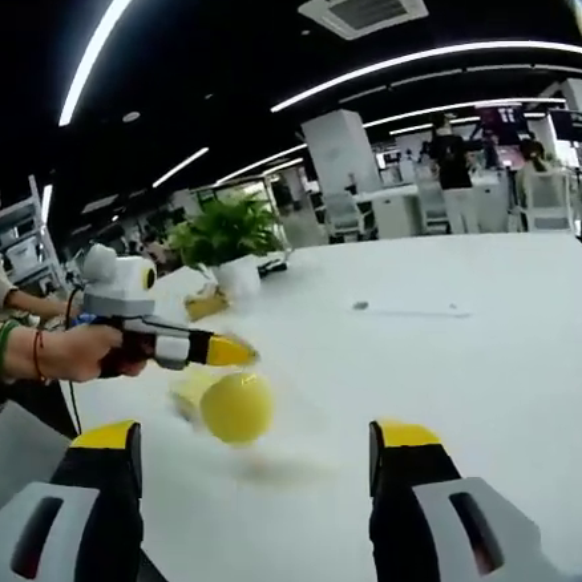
Depth of the plant seen at (233,227) from the viewer?
Answer:
Approximately 84.3 centimeters.
Can I get the width of the plant seen at (233,227)?
Answer:
Approximately 18.9 centimeters.
The plant seen at (233,227), length end to end?
Answer:
Approximately 36.0 centimeters.
